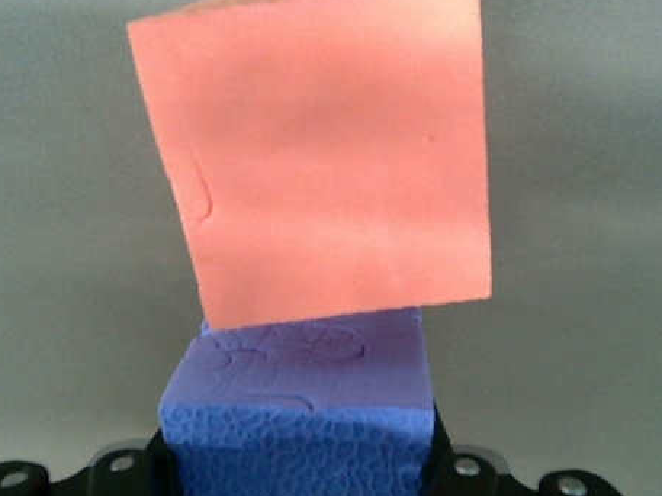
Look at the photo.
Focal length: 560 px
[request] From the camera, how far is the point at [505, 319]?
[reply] Somewhere near 0.183 metres.
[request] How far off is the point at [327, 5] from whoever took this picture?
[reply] 0.088 metres or so.
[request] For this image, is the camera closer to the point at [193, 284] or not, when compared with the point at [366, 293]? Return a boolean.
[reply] false
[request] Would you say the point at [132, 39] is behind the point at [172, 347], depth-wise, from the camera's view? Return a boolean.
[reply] false
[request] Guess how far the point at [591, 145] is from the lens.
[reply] Maybe 0.156 metres.
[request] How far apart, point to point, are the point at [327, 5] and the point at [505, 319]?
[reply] Best guess: 0.127 metres.
